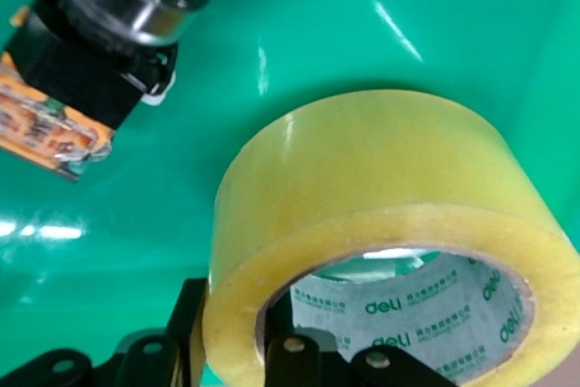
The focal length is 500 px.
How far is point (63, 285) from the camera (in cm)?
20.9
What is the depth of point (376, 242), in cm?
11.9
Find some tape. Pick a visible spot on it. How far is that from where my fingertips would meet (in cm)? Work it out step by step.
Where the fingertips would meet: pixel (236, 307), depth ~ 16.4 cm
Tape: pixel (472, 281), depth ~ 17.1 cm
Forward = object depth - fingertip depth = 17.1 - 16.4 = 0.7 cm
Right of the fingertips ~ 8.1 cm
Down from the fingertips ~ -0.6 cm
Straight-line distance = sqrt(forward**2 + right**2 + down**2) = sqrt(0.7**2 + 8.1**2 + (-0.6)**2) = 8.2 cm
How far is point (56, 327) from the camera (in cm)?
21.3
